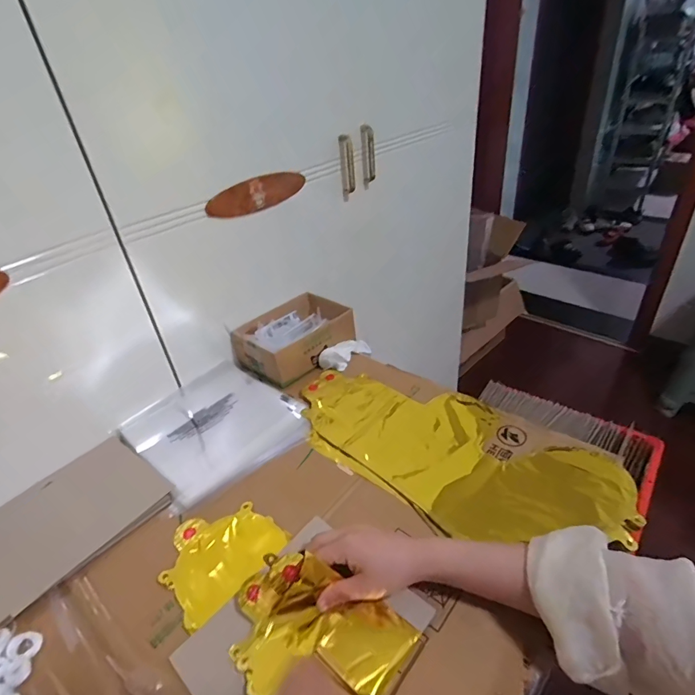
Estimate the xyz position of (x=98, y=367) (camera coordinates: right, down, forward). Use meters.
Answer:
(-0.381, 0.031, 0.654)

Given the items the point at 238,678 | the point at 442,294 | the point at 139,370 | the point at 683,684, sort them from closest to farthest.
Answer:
the point at 683,684 → the point at 238,678 → the point at 139,370 → the point at 442,294

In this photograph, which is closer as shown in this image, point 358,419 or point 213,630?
point 213,630

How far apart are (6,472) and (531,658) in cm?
67.8

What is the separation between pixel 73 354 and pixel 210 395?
216mm

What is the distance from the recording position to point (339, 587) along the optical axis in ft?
1.34

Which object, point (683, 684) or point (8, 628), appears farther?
point (8, 628)

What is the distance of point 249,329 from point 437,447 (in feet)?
1.26

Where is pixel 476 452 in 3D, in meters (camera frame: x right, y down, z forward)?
(0.171, 0.139, 0.565)

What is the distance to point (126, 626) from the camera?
1.364 feet

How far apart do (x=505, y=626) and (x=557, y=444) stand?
260 mm

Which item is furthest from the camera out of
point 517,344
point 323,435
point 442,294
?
point 517,344

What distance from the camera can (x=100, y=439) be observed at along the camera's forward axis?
0.67 meters

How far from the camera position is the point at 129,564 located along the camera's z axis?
46.6 centimetres

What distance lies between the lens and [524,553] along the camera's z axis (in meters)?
0.38

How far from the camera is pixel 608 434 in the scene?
91.9 cm

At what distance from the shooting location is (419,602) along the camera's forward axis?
41.2cm

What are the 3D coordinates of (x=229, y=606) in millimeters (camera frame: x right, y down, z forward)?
(-117, 258, 421)

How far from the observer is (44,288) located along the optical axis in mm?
591

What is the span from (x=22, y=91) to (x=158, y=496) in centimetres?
58.0

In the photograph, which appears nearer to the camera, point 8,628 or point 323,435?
point 8,628

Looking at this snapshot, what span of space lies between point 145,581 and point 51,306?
0.40 metres

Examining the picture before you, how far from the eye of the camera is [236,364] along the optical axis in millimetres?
762
